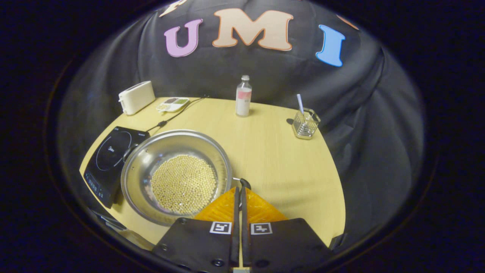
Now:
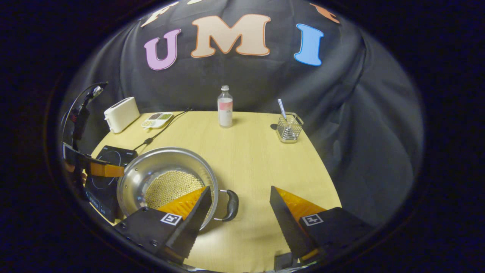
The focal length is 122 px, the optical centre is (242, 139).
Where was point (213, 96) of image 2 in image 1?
[232, 86]
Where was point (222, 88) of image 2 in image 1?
[243, 78]
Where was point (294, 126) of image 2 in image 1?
[310, 122]
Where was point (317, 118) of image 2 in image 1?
[333, 118]
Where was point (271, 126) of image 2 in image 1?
[287, 120]
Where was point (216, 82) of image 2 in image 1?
[236, 72]
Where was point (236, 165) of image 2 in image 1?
[249, 155]
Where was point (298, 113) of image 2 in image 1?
[315, 110]
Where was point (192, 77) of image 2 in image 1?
[212, 65]
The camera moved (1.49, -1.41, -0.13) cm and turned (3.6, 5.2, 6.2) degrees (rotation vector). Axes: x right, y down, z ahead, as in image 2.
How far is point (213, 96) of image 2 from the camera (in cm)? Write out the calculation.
In image 1: (232, 86)
Lens distortion: too large to triangulate
Estimated depth ≈ 62.6 cm
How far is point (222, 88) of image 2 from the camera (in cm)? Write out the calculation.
In image 1: (243, 78)
Lens distortion: too large to triangulate
Estimated depth ≈ 45.1 cm
